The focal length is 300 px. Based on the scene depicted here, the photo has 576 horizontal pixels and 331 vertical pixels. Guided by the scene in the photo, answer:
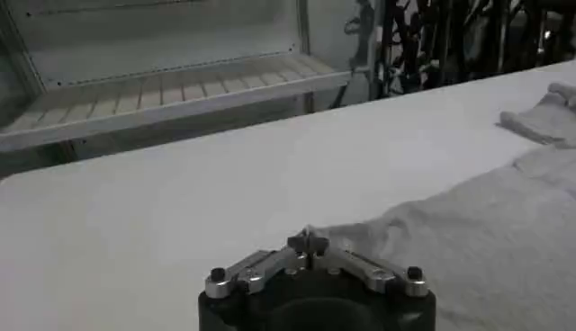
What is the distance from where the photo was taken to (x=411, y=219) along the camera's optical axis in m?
0.26

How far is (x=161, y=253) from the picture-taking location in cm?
25.1

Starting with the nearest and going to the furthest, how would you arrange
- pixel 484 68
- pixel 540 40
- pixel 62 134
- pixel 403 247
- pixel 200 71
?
pixel 403 247, pixel 62 134, pixel 200 71, pixel 540 40, pixel 484 68

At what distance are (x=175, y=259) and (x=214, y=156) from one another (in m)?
0.17

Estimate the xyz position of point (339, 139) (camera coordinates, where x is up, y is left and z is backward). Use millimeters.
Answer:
(40, -69, -403)

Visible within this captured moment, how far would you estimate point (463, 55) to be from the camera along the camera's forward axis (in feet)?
4.16

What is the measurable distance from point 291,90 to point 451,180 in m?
0.61

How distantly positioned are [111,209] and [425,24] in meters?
1.13

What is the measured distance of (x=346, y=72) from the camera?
889 mm

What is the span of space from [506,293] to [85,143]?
47.63 inches

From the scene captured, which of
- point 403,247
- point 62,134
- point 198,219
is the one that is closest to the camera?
point 403,247

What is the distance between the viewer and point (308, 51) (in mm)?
1158

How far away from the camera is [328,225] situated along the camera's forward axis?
0.27m

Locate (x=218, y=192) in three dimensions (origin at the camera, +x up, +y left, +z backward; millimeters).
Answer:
(-24, 76, -321)

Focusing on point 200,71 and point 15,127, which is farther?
point 200,71

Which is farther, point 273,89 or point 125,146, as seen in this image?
point 125,146

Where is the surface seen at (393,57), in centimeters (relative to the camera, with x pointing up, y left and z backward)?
(38.9, -36.4, -102.5)

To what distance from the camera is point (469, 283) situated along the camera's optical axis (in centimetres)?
20.5

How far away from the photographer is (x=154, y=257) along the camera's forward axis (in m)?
0.25

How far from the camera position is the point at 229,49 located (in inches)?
42.81

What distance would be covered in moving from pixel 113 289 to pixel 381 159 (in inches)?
11.59

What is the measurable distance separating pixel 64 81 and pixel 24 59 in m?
0.10

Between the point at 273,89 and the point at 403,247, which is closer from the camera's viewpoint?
the point at 403,247
